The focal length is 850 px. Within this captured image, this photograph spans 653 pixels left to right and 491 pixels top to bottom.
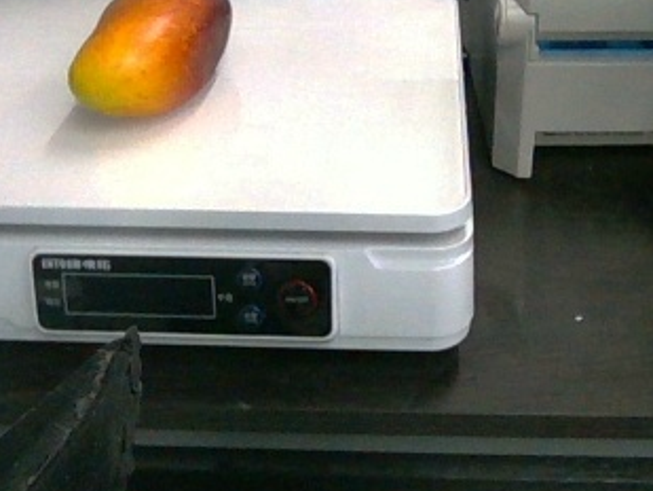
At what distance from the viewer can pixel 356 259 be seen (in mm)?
370

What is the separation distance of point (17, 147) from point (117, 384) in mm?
351

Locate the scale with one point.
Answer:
[320, 117]

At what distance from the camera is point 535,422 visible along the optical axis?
0.38 m

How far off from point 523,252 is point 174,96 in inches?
8.27

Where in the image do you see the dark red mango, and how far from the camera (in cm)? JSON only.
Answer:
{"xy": [153, 45], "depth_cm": 40.9}

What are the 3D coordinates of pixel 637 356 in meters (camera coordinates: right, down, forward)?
(0.151, 0.054, 0.408)

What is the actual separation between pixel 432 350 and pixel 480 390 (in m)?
0.03

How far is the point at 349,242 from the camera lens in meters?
0.37

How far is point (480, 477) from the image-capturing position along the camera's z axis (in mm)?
408

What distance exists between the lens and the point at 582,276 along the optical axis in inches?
18.13

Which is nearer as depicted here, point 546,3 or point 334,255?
point 334,255

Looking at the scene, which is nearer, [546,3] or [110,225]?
[110,225]

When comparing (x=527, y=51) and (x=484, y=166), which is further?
(x=484, y=166)

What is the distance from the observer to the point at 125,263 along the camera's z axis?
379 millimetres

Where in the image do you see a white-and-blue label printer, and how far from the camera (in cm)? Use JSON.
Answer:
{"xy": [628, 1], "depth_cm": 46.8}

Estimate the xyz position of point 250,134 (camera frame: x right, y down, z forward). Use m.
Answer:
(-0.037, -0.055, 0.421)

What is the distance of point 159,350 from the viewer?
0.42 meters

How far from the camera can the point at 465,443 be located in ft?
1.29

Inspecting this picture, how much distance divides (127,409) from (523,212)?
0.44m
